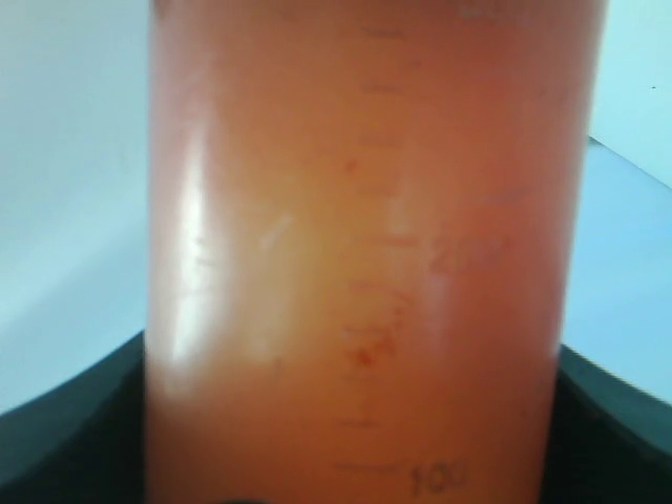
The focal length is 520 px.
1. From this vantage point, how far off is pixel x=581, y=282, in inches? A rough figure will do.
20 in
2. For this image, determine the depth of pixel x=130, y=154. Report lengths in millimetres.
445 mm
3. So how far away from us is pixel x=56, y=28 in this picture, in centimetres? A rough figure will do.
43 cm
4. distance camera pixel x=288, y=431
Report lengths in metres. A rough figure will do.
0.08 m
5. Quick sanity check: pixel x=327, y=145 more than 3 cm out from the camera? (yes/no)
Yes
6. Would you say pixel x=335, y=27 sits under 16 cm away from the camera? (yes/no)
Yes
